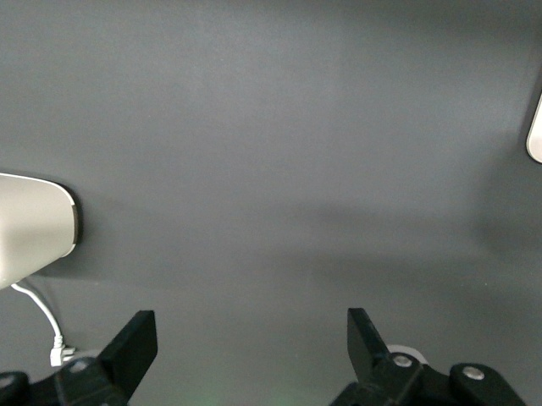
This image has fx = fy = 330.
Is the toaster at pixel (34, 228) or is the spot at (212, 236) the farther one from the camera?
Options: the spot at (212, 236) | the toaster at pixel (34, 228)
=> the spot at (212, 236)
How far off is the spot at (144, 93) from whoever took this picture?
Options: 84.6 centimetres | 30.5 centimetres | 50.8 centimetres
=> 50.8 centimetres
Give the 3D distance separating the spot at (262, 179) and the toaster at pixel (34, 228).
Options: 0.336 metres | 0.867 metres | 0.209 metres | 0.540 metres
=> 0.336 metres
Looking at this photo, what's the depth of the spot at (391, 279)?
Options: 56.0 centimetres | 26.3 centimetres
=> 56.0 centimetres
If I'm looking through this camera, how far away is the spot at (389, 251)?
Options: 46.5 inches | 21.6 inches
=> 21.6 inches
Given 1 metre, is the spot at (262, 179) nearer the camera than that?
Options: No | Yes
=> Yes
